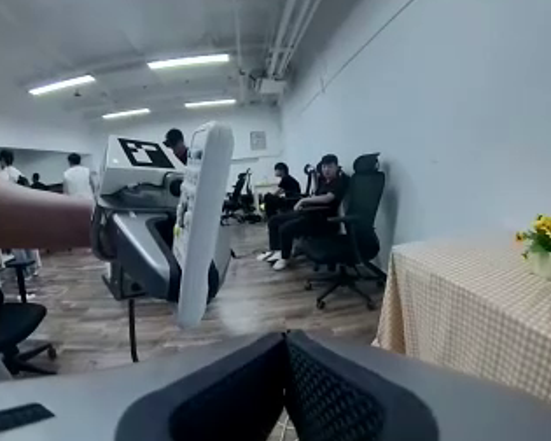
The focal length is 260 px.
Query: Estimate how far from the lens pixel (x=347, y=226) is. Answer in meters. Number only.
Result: 1.909
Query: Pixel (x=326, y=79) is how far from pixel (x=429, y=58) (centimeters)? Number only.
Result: 206.7
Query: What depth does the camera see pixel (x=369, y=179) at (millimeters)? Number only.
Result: 2008
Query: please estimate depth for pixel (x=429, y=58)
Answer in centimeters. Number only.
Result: 130.3
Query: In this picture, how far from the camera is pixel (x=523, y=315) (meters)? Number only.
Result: 0.432
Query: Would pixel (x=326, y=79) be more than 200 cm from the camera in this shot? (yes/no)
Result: Yes
